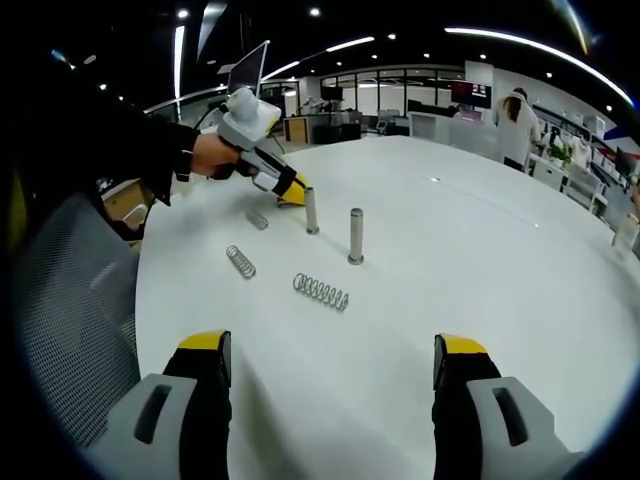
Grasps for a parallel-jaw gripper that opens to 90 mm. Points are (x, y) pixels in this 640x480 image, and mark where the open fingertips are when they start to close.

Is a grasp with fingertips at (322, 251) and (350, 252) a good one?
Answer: No

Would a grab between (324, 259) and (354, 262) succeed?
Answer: No

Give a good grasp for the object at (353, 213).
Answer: [[331, 239], [380, 237]]

